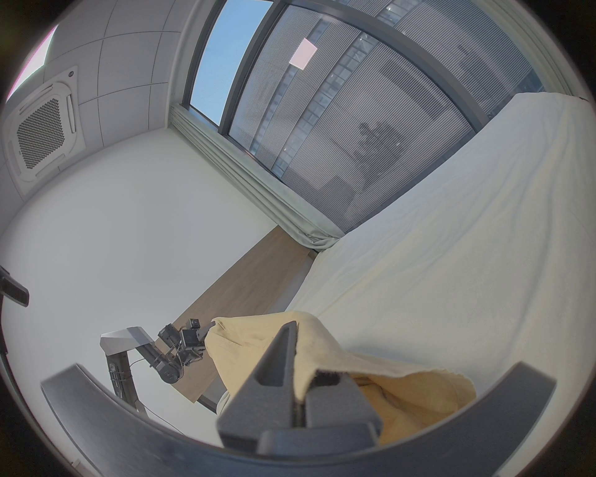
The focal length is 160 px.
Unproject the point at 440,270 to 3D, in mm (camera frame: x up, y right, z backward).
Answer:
(-77, 356, -317)

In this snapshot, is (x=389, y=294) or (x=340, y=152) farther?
(x=340, y=152)

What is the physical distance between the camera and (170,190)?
3.872 ft

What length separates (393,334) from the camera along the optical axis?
0.310m

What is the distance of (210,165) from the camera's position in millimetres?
1501

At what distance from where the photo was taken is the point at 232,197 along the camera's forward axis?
56.62 inches

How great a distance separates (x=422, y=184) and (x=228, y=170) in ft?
5.056

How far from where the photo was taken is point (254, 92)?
1.056m

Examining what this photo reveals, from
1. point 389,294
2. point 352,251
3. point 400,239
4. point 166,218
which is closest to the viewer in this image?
point 389,294

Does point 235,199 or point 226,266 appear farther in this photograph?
point 235,199

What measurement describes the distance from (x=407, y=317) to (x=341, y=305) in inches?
11.84

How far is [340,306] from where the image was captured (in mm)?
594

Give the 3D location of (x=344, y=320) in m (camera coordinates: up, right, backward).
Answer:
(-0.278, 0.158, -0.507)

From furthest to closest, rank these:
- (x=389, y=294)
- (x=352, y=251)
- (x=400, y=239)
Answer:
(x=352, y=251)
(x=400, y=239)
(x=389, y=294)

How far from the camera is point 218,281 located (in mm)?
1008

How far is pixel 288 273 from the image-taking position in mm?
1261

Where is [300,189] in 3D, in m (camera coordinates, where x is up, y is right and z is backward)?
(0.441, 0.019, -1.410)

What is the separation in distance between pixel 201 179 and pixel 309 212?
3.587 feet

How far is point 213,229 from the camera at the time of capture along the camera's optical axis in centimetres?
120.6

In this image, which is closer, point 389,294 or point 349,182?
point 389,294

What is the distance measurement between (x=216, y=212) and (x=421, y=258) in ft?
4.620

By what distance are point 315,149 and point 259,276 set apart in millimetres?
1056

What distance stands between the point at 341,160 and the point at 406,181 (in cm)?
49.5
